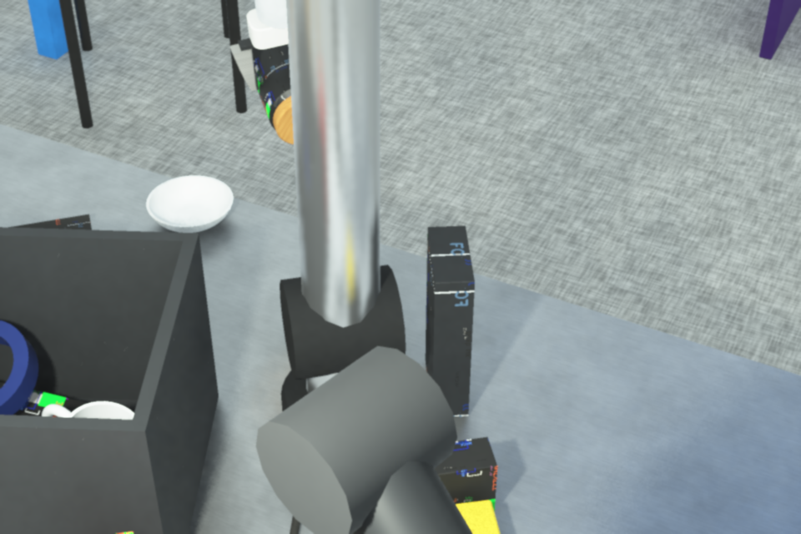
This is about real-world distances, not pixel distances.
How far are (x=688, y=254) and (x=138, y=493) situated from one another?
1.948 m

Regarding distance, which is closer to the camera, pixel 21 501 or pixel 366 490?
pixel 366 490

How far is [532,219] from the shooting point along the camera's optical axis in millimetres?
2945

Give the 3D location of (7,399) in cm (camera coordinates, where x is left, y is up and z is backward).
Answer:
(37.0, -12.5, -123.7)

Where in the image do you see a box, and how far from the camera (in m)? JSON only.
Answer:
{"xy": [450, 314], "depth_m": 1.280}

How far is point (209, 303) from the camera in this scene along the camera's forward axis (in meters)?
1.513

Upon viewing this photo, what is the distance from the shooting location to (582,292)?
9.020 feet

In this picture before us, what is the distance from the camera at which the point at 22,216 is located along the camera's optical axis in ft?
5.381

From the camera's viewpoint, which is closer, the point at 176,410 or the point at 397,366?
the point at 397,366

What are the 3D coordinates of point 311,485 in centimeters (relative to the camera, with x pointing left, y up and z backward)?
(4.7, -11.5, -69.2)

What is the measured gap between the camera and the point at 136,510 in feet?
3.671

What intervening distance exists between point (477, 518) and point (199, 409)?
29.4 cm

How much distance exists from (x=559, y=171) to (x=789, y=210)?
529 millimetres

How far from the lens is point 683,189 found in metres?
3.031

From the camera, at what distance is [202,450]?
1310 millimetres

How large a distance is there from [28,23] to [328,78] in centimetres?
279.6

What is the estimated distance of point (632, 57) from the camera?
11.464ft

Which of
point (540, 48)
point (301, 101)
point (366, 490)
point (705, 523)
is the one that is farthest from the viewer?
point (540, 48)
